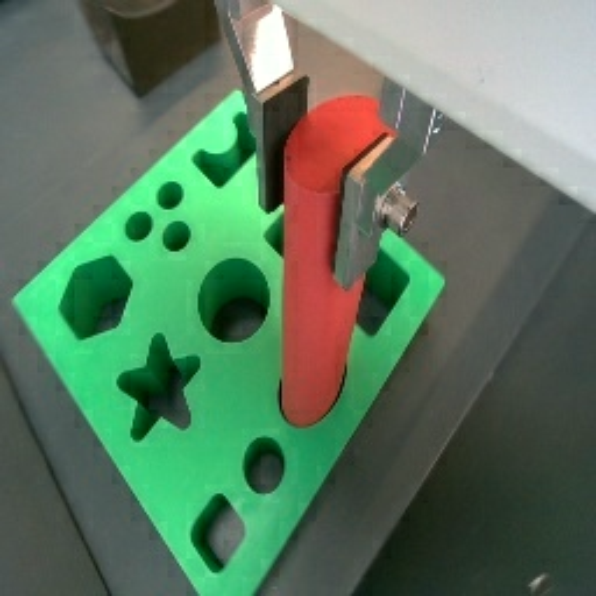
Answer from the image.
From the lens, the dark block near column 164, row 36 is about 38.8 centimetres away.
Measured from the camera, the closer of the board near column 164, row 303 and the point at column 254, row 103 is the point at column 254, row 103.
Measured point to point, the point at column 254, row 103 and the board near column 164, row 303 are 16.8 centimetres apart.
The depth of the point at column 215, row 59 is 43.0 centimetres.
